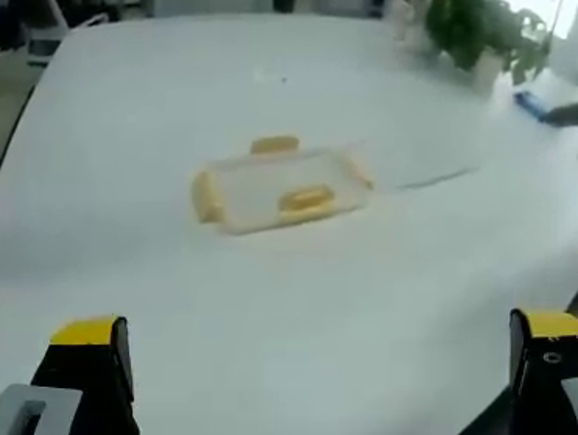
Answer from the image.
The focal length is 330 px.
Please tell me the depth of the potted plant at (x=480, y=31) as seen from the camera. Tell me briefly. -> Close to 0.636 meters.
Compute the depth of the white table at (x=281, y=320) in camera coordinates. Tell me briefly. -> Depth: 0.268 meters.
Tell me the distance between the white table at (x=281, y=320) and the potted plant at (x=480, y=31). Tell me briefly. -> I get 0.820 meters.
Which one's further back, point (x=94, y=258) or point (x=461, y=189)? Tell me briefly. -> Point (x=461, y=189), by depth.
